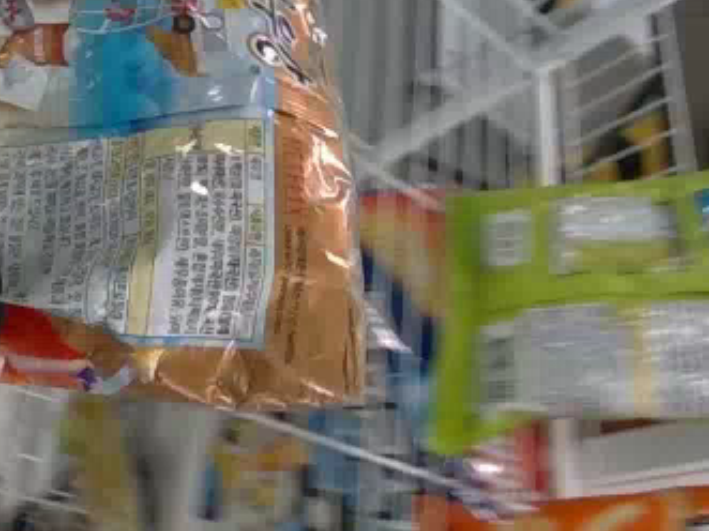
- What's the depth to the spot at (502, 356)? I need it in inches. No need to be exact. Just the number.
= 17
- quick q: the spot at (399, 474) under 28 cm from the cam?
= no
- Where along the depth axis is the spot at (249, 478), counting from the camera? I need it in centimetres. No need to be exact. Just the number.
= 48
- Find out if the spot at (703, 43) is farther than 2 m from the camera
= no
